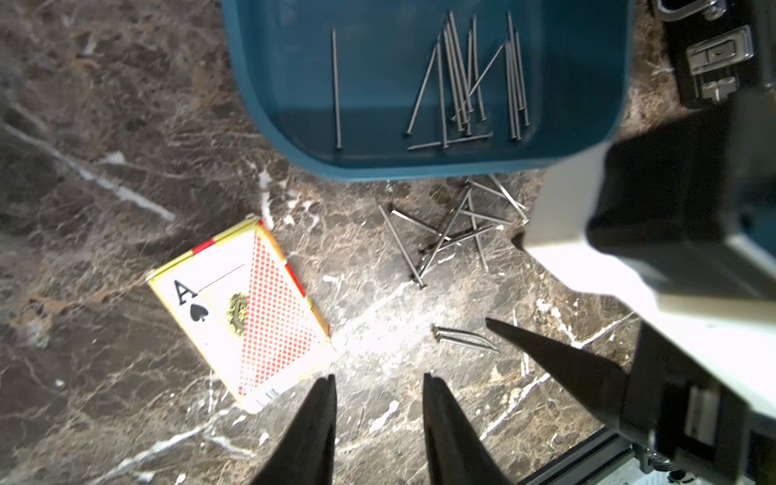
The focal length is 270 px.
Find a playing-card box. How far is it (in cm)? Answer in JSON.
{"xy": [235, 298], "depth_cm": 16.5}
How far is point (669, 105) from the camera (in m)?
0.30
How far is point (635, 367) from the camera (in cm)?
10.1
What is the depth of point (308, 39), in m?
0.18
